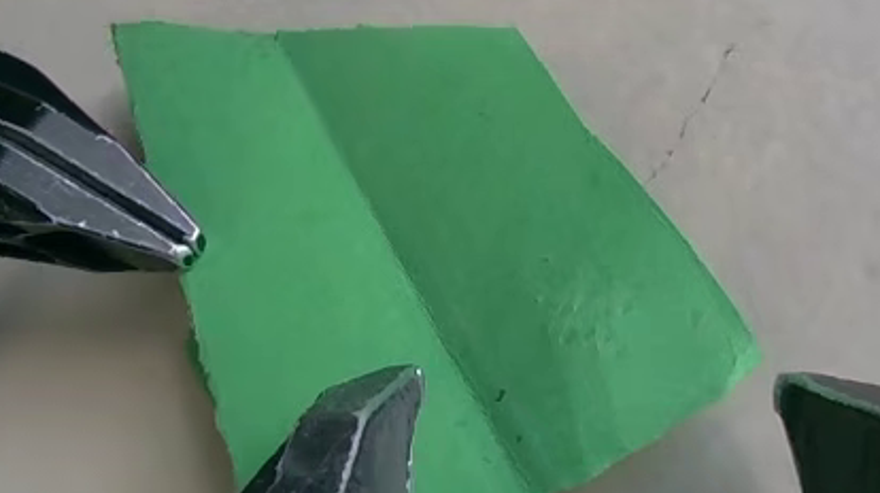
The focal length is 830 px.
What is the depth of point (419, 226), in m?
0.141
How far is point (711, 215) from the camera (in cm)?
13.3
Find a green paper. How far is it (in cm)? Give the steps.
Pixel: (404, 198)
Endpoints: (209, 387), (564, 102)
Apparent size = sqrt((564 - 209)**2 + (387 - 102)**2) = 455 px
Real size ~ 7.7 cm
Depth = focal length * real size / apparent size = 830 * 7.7 / 455 = 14.0 cm
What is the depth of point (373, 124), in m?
0.153
